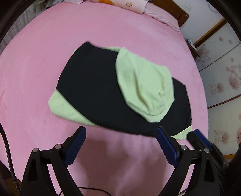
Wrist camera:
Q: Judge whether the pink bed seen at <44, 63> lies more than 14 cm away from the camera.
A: yes
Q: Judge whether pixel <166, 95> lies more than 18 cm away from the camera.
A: yes
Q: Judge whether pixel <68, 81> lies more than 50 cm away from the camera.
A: no
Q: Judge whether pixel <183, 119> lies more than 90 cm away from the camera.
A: no
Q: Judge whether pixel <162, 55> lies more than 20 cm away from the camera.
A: yes
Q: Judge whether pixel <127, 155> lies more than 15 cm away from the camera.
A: yes
